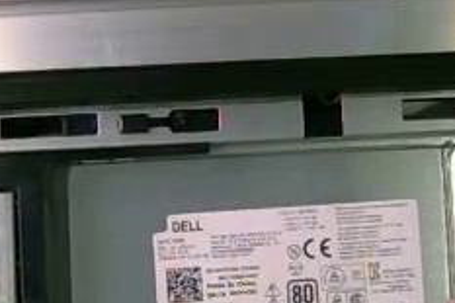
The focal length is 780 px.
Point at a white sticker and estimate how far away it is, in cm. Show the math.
Location: (286, 280)
Edge pixels: (157, 290), (420, 271)
Size in the image = sqrt((420 - 157)^2 + (290 - 271)^2) = 264 px
Physical size: about 7.6 cm
Depth = focal length * physical size / size in the image = 780 * 7.6 / 264 = 22.5 cm
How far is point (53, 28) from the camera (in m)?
0.383
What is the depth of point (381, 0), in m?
0.388
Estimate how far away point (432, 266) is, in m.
0.224
